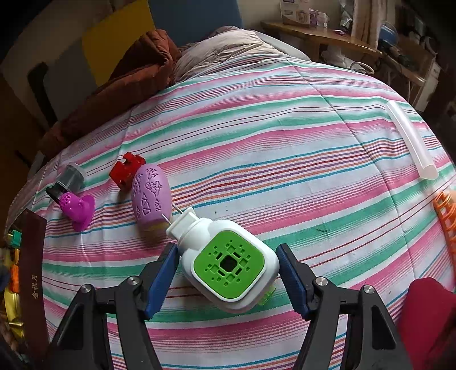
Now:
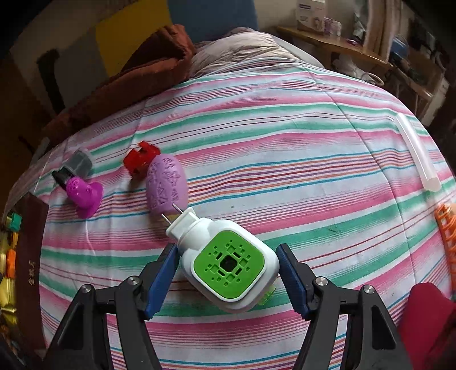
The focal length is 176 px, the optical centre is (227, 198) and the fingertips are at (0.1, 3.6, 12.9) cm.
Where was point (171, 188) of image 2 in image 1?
[154, 198]
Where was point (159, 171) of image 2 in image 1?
[142, 182]
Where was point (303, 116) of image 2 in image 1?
[287, 112]
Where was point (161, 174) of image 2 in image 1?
[144, 185]
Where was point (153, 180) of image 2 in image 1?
[137, 191]
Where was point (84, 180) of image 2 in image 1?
[76, 194]
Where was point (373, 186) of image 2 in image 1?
[364, 180]
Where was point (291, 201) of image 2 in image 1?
[276, 202]
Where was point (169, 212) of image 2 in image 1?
[152, 222]
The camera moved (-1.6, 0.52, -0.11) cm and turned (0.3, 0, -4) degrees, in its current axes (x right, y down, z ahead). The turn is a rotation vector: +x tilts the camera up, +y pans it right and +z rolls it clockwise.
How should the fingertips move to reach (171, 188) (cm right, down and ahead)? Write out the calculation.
Match in image 1: (154, 198)
Lens distortion: too large to triangulate
Depth by eye ≈ 15.4 cm
Right of the camera = (x - centre x) × depth / focal length = (171 - 227) × 15.4 / 176 = -4.9 cm
Down from the camera = (y - centre y) × depth / focal length = (188 - 198) × 15.4 / 176 = -0.9 cm
From the fingertips = (right, down, depth) - fingertips = (-4.9, -0.9, 15.4) - (0.1, 3.6, 12.9) = (-5.0, -4.5, 2.5) cm
Between the fingers? no
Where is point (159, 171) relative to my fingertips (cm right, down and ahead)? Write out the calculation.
Match in image 1: (142, 182)
Lens distortion: too large to triangulate
Depth by eye ≈ 16.0 cm
Right of the camera ≈ -6.6 cm
Down from the camera ≈ -2.6 cm
From the fingertips = (right, down, depth) - fingertips = (-6.6, -2.6, 16.0) - (0.1, 3.6, 12.9) = (-6.7, -6.2, 3.1) cm
Between the fingers? no
